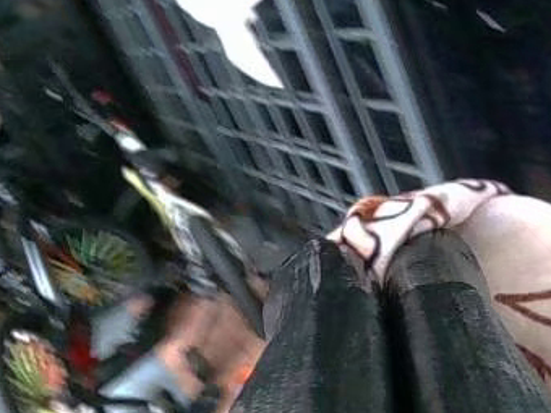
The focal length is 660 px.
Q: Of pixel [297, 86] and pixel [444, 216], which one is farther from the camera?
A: pixel [297, 86]
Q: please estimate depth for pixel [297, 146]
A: 142.7 cm
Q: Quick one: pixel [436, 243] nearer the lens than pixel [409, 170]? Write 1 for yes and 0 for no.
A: 1
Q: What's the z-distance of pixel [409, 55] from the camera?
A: 100.1 cm
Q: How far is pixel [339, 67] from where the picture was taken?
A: 114.5 cm
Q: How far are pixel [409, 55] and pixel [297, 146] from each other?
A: 46.5 cm
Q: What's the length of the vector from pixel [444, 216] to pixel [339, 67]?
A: 108.2 cm
